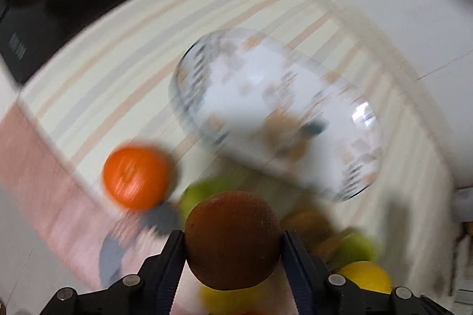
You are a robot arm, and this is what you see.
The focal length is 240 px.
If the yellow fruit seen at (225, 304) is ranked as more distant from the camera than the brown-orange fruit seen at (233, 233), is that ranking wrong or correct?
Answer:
correct
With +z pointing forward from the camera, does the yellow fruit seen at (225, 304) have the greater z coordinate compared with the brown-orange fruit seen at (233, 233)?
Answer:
yes
